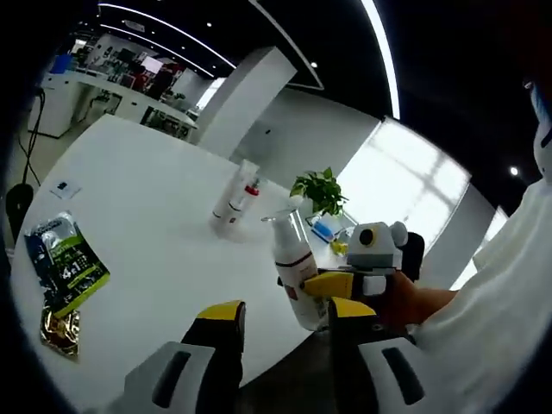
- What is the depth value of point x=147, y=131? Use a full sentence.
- The camera is separated from point x=147, y=131 by 661 millimetres.
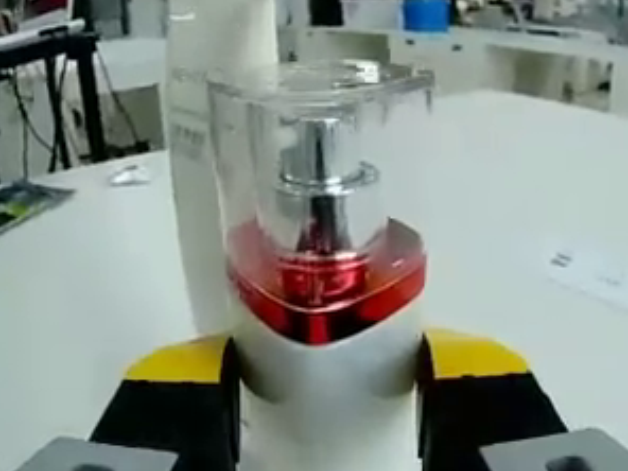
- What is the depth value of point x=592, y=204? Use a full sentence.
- The camera is separated from point x=592, y=204 by 377 millimetres.
